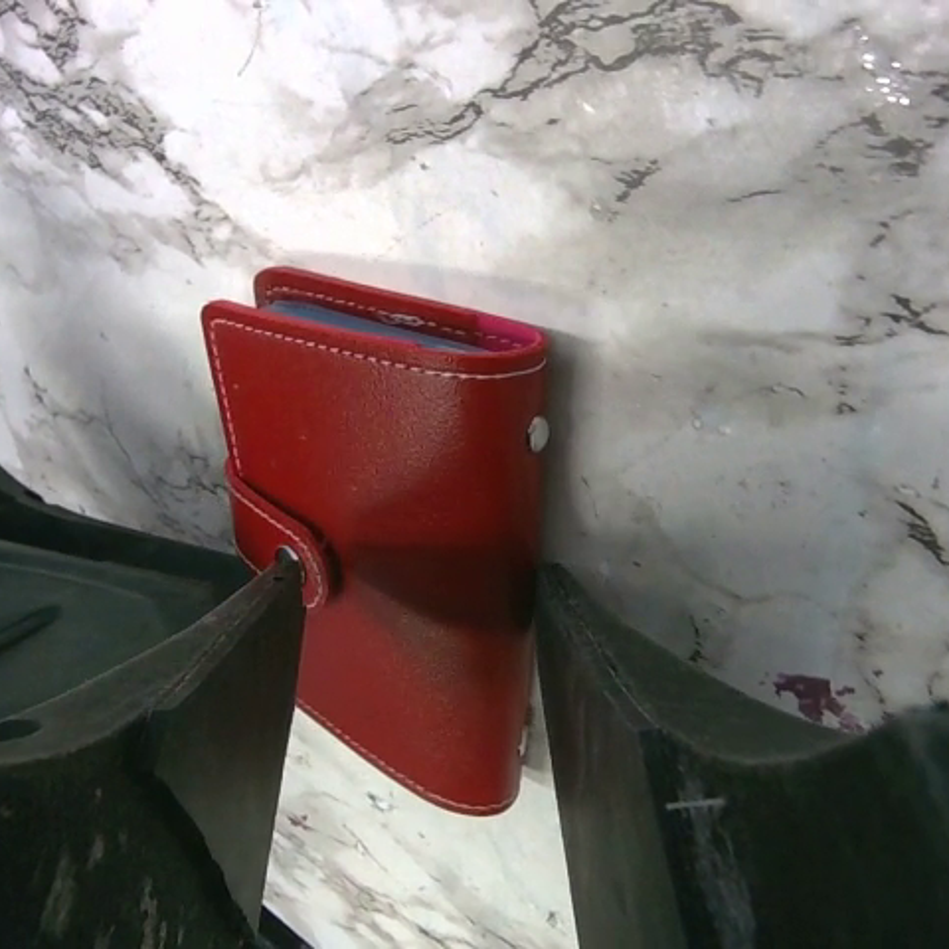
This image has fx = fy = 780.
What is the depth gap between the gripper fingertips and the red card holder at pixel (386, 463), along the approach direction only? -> 1.1 cm
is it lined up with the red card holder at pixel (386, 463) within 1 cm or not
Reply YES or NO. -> NO
